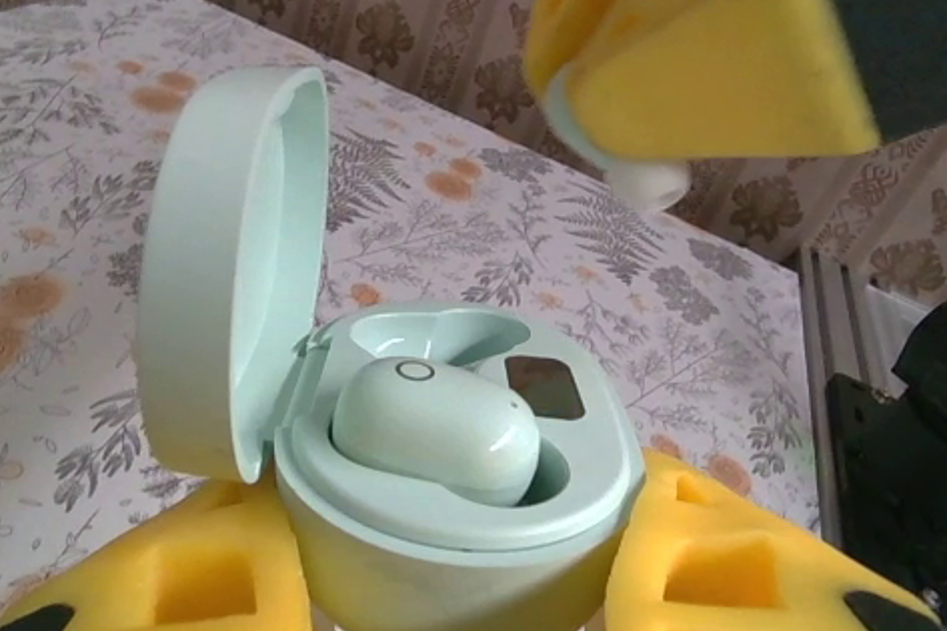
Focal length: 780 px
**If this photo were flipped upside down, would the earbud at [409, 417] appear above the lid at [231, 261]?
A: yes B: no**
A

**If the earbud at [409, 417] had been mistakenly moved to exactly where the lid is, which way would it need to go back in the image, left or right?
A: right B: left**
A

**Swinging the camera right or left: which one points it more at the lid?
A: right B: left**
B

